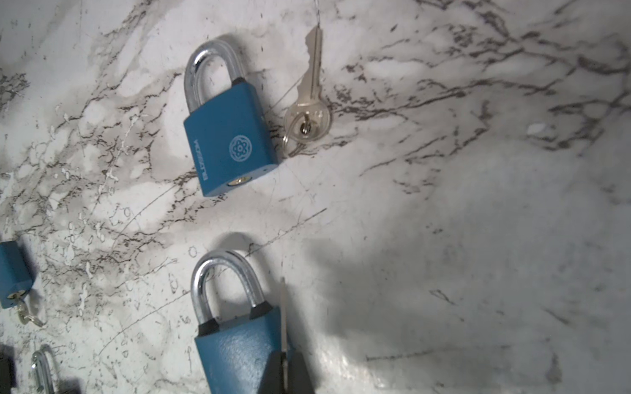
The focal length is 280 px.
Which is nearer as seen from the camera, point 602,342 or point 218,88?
point 602,342

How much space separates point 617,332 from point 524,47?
0.081m

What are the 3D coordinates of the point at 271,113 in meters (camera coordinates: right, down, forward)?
(-0.020, -0.034, 0.123)

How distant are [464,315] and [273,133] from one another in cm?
9.6

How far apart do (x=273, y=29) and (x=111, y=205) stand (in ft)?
0.439

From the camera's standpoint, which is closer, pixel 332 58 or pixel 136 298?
pixel 332 58

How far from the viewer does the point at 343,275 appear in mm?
113

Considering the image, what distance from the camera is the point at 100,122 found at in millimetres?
164

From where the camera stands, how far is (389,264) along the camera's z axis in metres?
0.107

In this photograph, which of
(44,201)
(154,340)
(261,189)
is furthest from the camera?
(44,201)

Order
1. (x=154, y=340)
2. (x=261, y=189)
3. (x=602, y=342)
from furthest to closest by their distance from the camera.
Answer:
(x=154, y=340)
(x=261, y=189)
(x=602, y=342)

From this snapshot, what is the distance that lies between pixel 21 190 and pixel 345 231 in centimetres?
25.4

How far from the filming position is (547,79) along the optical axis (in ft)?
0.301

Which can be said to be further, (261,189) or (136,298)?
(136,298)

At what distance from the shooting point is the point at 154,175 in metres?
0.149

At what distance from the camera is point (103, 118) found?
0.534 feet

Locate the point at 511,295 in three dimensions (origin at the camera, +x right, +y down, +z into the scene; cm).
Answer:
(6.2, 3.0, 9.5)

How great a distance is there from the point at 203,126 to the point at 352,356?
4.26 inches

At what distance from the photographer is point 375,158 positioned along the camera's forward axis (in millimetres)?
109

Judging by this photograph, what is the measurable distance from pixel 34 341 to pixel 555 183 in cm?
32.6

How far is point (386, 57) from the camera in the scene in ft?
0.352

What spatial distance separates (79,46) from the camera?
0.170 metres

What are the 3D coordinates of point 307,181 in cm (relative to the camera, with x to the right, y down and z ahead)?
(-0.4, -0.6, 11.8)
